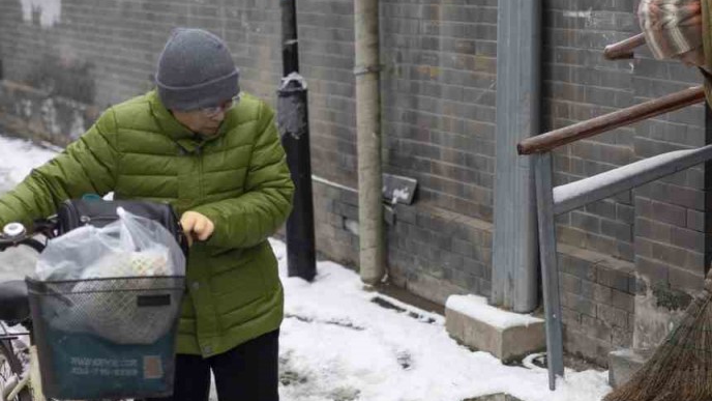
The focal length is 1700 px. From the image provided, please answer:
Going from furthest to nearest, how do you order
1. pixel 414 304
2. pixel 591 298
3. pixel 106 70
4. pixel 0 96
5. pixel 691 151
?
pixel 0 96, pixel 106 70, pixel 414 304, pixel 591 298, pixel 691 151

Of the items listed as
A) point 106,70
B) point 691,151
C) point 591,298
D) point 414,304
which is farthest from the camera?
point 106,70

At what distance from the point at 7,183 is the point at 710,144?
9393 millimetres

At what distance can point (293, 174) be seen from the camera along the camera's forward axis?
983 cm

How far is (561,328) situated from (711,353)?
1.23 meters

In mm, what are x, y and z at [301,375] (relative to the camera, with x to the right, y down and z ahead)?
(-256, 825, 8028)

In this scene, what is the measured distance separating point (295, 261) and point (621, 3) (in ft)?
10.7

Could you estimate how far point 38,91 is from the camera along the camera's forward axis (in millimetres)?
18051

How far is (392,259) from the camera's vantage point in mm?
9932

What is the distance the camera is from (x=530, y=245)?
315 inches

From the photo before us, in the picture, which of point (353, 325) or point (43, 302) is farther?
point (353, 325)

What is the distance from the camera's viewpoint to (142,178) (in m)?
5.04

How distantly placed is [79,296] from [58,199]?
30.7 inches

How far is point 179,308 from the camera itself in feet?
14.4

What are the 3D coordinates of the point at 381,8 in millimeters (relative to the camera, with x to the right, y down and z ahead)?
(146, -1096, 9792)

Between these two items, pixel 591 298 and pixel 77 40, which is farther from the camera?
pixel 77 40

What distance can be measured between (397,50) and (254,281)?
471 cm

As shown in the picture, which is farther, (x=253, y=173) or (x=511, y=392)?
(x=511, y=392)

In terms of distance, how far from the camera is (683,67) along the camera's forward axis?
688 centimetres

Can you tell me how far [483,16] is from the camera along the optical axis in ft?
28.5

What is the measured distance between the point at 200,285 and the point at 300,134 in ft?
16.0

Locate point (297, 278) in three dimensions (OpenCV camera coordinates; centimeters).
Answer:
(-35, 46, 1012)

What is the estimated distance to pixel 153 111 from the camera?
5.05m
